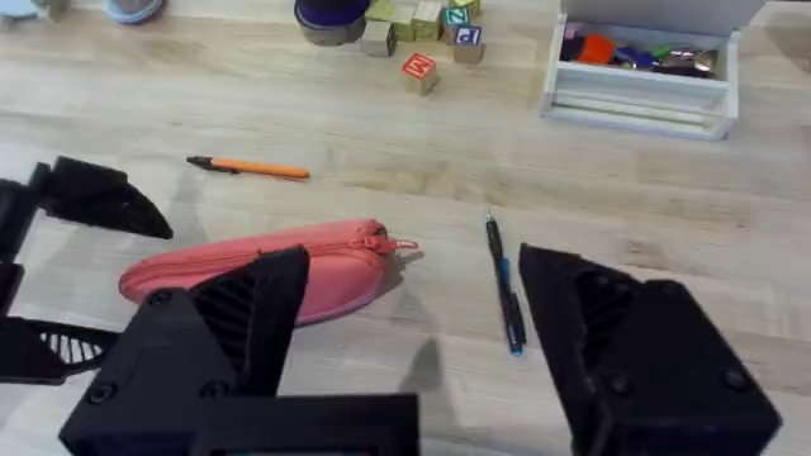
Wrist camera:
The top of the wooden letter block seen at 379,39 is 29 mm above the table.
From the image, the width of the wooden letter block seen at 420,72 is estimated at 41 mm.
